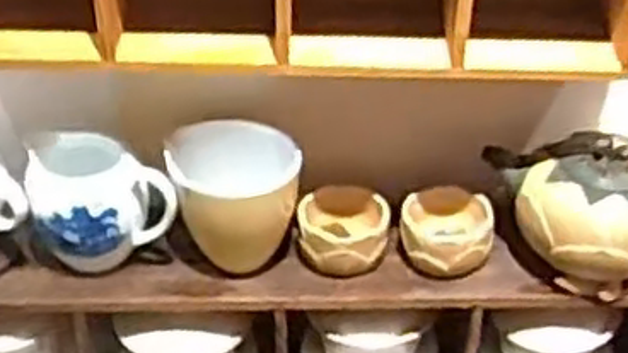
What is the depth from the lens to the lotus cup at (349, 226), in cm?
70.6
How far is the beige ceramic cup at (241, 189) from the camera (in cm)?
69.1
